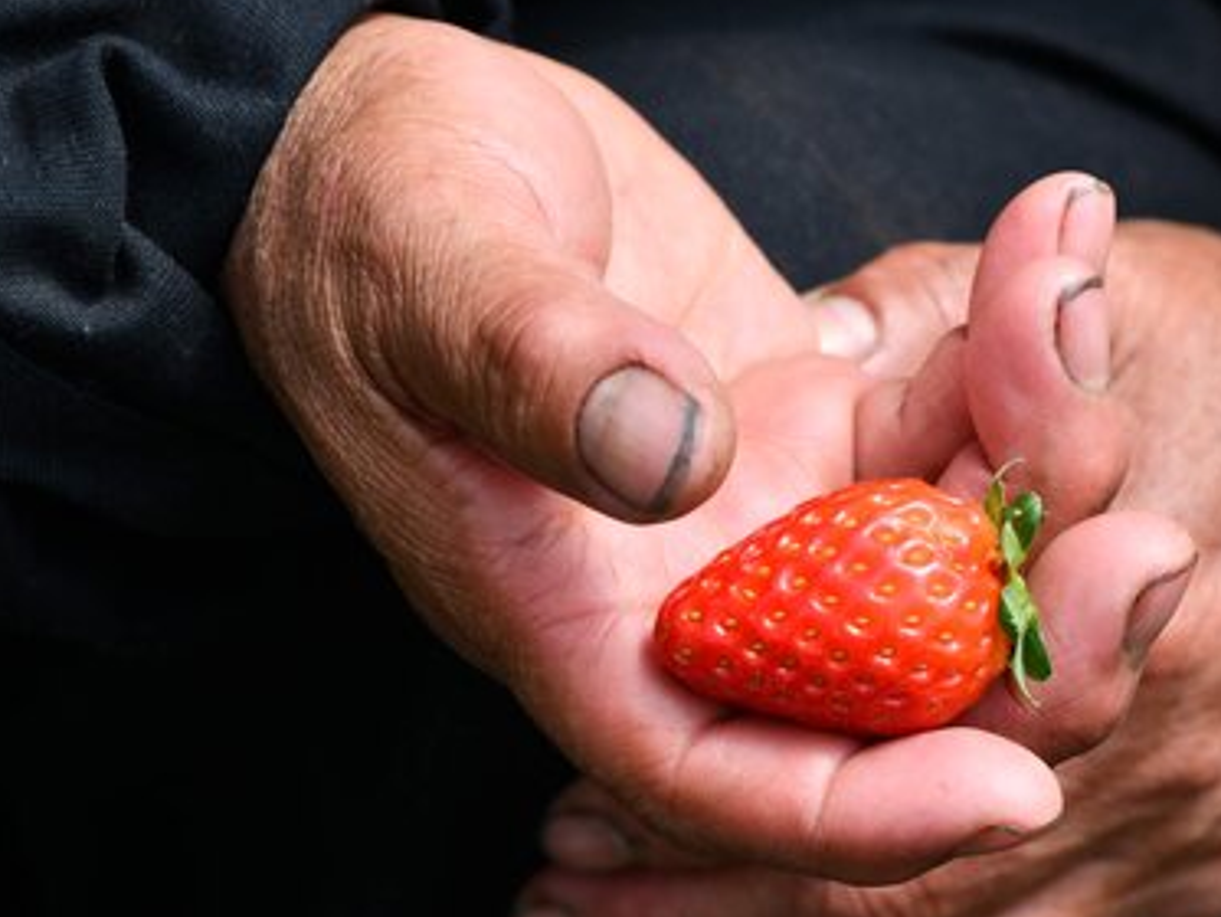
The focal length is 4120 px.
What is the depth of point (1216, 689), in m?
0.689
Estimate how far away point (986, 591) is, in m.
0.605
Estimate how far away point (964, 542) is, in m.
0.603
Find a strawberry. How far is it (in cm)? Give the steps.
Position in the image: (865, 610)
Edges: (659, 646), (1026, 584)
Span in the image = sqrt((1026 - 659)**2 + (646 - 584)**2) = 372 px
True span ~ 5.4 cm
Distance = focal length * true span / span in the image = 4120 * 5.4 / 372 = 59.8 cm
